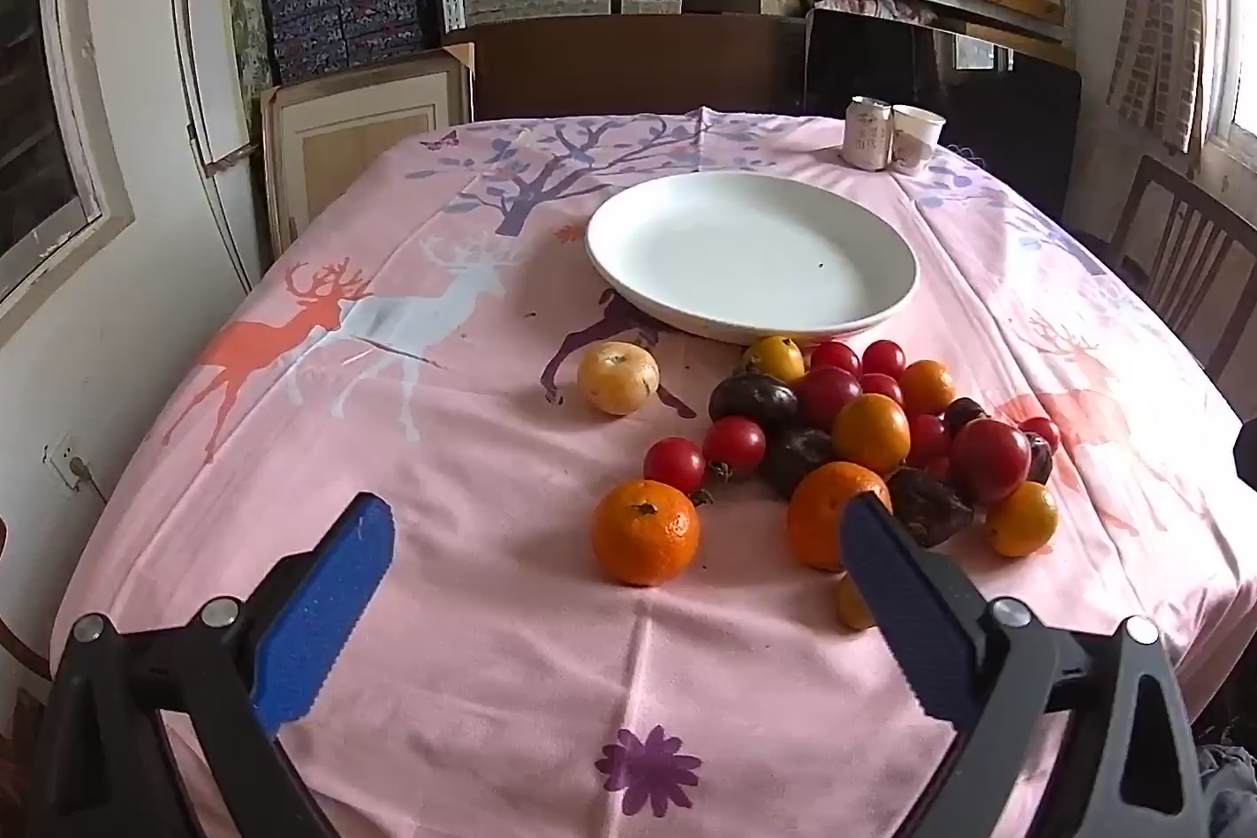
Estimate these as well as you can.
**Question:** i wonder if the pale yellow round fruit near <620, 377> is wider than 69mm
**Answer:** no

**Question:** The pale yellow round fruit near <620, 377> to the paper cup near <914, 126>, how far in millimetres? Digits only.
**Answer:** 571

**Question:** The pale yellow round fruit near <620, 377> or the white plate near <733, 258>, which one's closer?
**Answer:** pale yellow round fruit

